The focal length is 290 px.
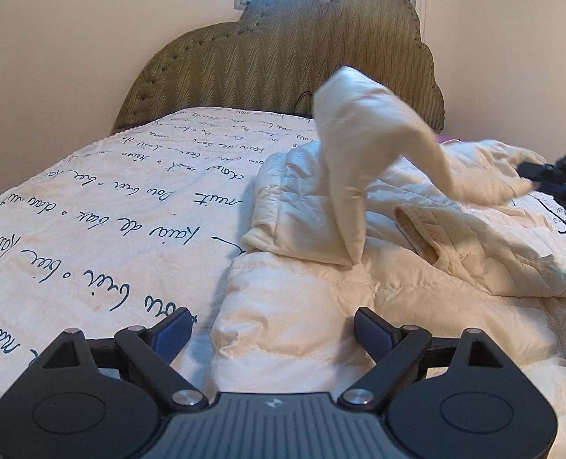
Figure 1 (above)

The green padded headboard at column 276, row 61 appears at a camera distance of 35.6 in.
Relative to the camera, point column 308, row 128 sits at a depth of 24.2 in.
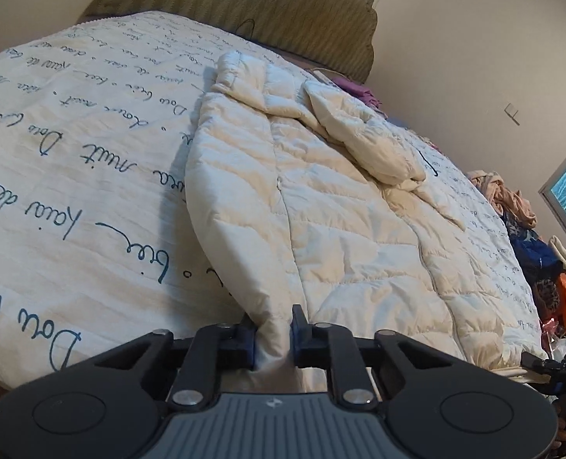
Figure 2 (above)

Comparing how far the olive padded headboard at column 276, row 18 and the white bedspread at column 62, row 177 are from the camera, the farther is the olive padded headboard.
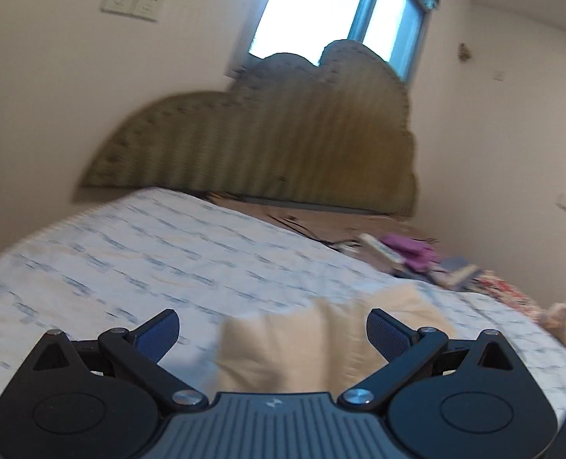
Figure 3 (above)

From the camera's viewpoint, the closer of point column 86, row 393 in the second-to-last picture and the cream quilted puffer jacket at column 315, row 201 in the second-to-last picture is point column 86, row 393 in the second-to-last picture.
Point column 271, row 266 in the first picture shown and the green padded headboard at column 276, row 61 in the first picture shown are 37.9 in apart.
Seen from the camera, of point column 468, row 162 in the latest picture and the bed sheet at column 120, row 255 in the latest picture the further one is point column 468, row 162 in the latest picture.
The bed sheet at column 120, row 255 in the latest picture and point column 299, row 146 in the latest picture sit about 33.2 in from each other.
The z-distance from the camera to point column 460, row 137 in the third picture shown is 72.9 in.
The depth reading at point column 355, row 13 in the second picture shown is 54.6 in.
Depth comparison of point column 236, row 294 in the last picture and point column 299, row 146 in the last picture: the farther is point column 299, row 146 in the last picture.
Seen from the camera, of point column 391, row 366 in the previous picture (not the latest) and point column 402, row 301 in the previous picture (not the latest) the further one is point column 402, row 301 in the previous picture (not the latest).
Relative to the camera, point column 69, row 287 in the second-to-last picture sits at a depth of 4.5 in.
